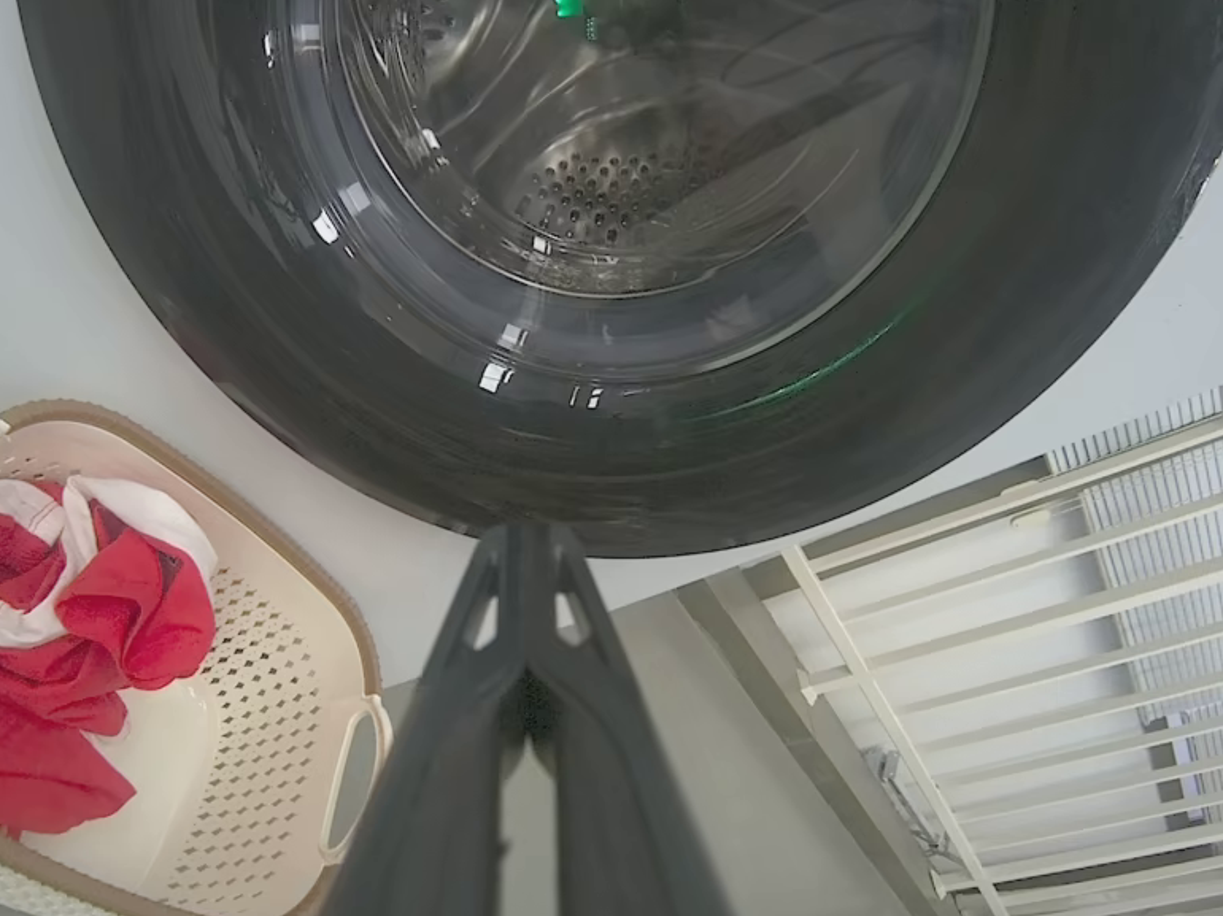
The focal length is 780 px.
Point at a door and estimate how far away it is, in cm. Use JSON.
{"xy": [223, 262], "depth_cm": 41.6}
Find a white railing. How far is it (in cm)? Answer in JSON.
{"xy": [1018, 626], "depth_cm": 144.9}
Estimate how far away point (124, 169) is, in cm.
40.2
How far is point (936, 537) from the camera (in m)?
1.43
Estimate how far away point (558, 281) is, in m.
0.45
